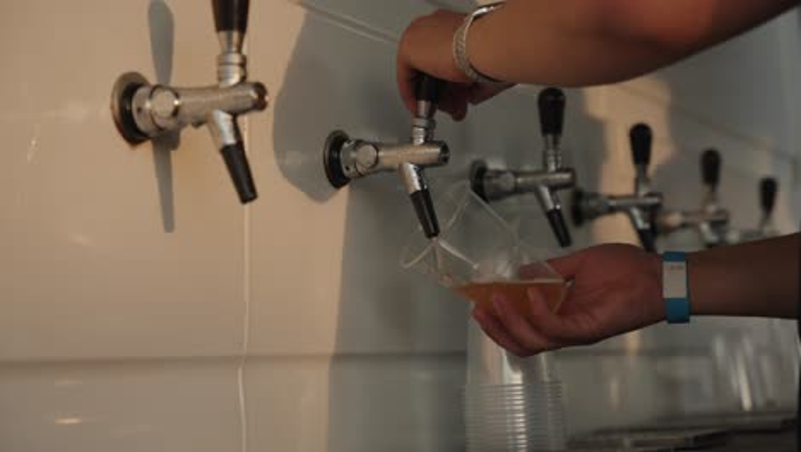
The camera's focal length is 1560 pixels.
Prompt: What's the depth of the wall-mounted faucet located at <396, 156> in this frame? In cm, please. Roughly is fine.
Response: about 117 centimeters

